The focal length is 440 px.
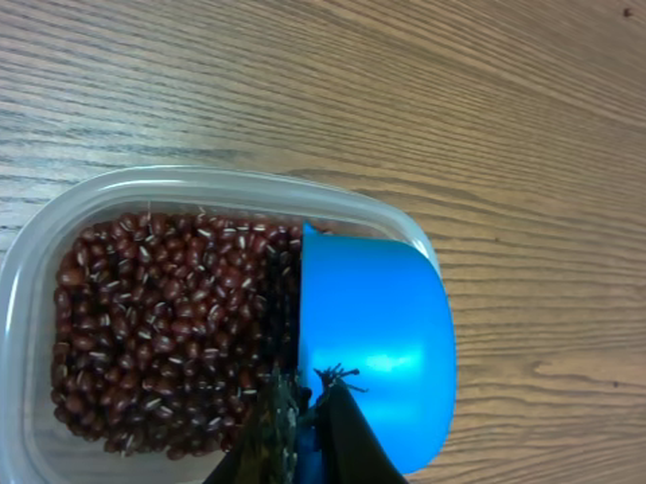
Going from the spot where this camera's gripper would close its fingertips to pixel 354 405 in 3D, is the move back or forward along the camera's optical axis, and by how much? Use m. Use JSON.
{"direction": "back", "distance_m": 0.019}

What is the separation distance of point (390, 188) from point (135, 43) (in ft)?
0.51

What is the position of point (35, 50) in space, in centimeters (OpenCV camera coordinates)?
(-12.0, -8.0, 17.8)

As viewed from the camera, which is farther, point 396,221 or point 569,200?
point 569,200

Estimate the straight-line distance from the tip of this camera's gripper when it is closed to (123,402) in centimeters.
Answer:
9.3

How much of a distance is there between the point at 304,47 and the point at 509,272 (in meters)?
0.20

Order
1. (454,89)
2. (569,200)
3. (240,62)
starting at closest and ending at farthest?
(240,62)
(454,89)
(569,200)

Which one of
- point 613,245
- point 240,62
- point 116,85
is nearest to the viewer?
point 116,85

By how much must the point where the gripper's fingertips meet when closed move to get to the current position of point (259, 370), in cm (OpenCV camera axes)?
(-2.4, 1.6, 7.7)

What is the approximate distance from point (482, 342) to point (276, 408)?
259 mm

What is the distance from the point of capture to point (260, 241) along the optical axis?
0.592ft

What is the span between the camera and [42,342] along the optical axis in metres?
0.14

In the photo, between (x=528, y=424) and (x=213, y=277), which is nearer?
(x=213, y=277)

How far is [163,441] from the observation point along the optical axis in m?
0.16

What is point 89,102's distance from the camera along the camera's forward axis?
0.616 feet

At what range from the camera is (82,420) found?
150 millimetres

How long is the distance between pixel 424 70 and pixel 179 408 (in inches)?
9.20

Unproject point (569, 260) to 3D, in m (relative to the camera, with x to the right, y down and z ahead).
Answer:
(0.194, 0.014, 0.343)

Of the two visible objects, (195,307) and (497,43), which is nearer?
(195,307)

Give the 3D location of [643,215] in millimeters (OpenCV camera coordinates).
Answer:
(287, -24, 390)

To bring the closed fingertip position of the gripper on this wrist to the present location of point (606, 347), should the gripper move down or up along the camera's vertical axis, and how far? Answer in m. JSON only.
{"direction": "down", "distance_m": 0.055}

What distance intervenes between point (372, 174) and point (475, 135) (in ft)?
0.29

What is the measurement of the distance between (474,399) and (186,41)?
0.28m

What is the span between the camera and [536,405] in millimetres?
328

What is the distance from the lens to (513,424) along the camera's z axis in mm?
317

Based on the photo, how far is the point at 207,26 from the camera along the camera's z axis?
0.21 m

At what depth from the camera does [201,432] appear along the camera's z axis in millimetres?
160
